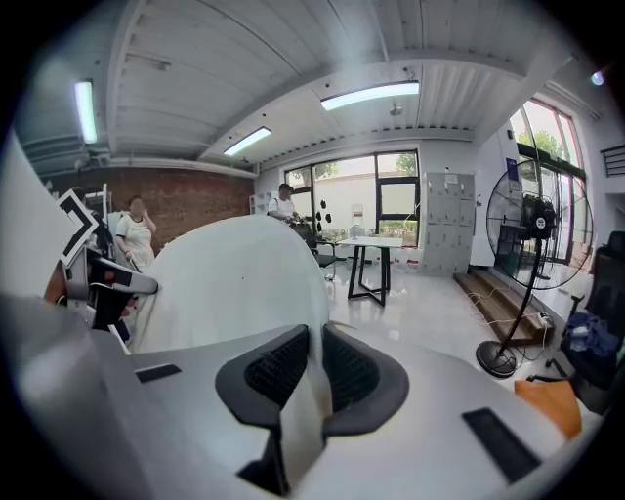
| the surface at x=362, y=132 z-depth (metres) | 3.15 |
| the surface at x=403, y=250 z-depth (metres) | 3.25 |
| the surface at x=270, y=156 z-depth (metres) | 4.50 |
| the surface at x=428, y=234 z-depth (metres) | 2.82 |
